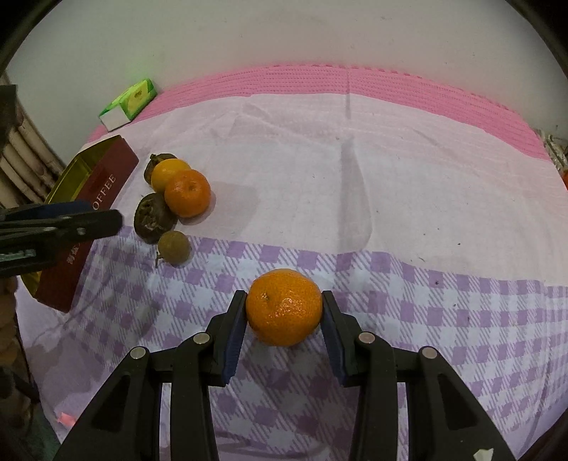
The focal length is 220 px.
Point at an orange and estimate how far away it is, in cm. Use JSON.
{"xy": [283, 306], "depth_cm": 9.4}
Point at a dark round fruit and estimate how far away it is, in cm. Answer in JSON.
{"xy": [154, 218], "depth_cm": 15.4}
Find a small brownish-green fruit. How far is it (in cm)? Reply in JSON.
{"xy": [174, 248], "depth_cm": 13.9}
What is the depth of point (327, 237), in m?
0.145
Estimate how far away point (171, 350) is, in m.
0.073
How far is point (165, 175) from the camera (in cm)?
16.4
